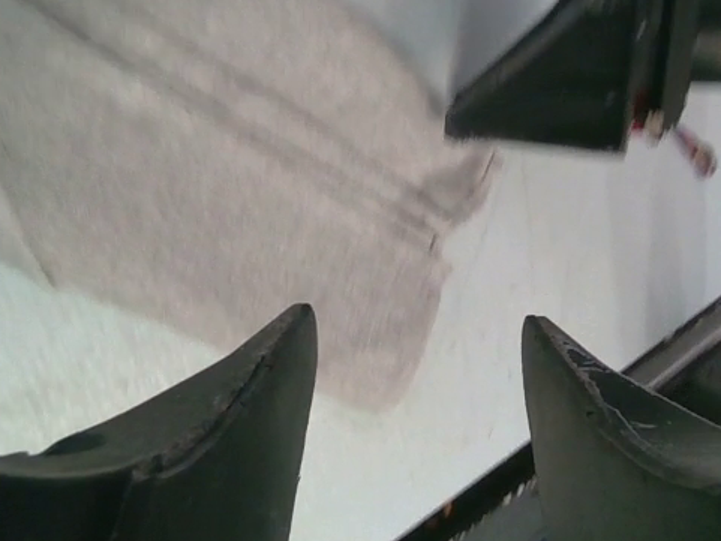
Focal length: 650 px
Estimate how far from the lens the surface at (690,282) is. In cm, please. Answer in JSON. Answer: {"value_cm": 53.5}
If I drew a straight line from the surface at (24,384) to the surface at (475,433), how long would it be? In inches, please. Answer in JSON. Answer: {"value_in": 10.0}
